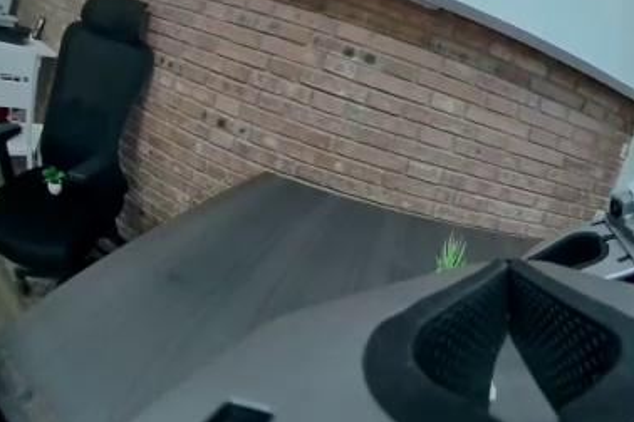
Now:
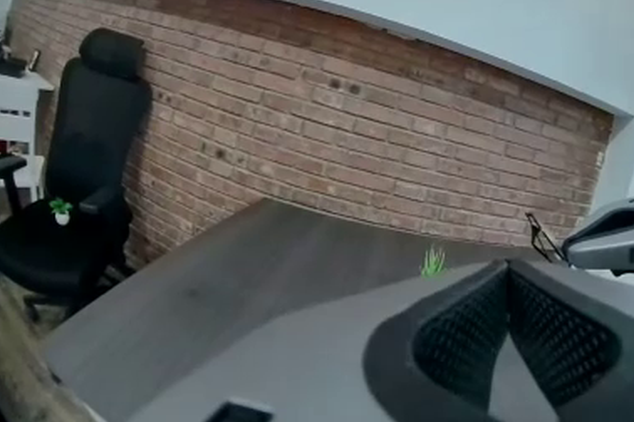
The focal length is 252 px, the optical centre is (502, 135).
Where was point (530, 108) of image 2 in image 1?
[557, 91]
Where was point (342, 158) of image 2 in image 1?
[353, 132]
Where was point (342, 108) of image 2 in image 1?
[355, 78]
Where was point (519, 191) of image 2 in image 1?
[539, 179]
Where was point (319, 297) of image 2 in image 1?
[320, 287]
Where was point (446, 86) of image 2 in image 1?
[470, 61]
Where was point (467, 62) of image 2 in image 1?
[493, 37]
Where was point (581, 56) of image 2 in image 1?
[615, 39]
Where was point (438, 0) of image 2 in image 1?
out of view
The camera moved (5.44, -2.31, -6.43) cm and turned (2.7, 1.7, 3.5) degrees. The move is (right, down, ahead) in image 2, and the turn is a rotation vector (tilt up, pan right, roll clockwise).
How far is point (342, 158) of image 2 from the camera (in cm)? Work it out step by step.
Match in image 1: (353, 132)
Lens distortion: too large to triangulate
Depth ≈ 77.6 cm
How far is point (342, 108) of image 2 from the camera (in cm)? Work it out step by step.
Match in image 1: (355, 78)
Lens distortion: too large to triangulate
Depth ≈ 77.1 cm
